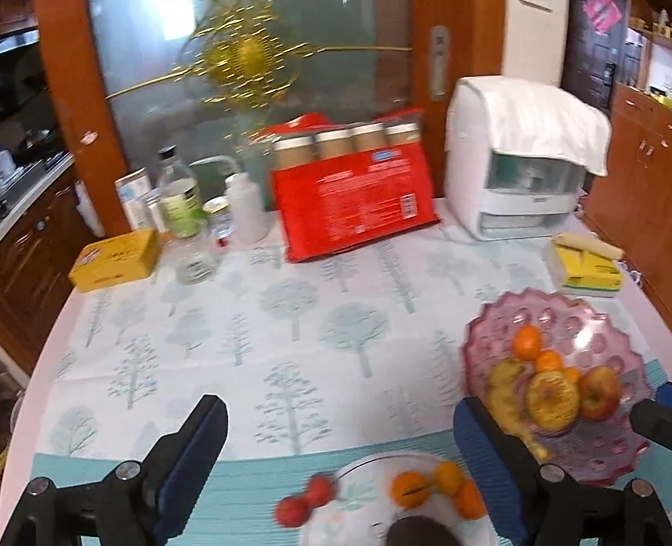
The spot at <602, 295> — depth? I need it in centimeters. The spot at <602, 295> sits about 49 cm away.
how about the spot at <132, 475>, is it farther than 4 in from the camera no
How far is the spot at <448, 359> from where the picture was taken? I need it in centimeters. Depth: 43 cm.
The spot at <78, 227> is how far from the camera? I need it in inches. 58 in from the camera.
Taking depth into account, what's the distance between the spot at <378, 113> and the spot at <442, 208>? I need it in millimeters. The distance is about 240 mm.
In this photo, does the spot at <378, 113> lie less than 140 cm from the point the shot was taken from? yes
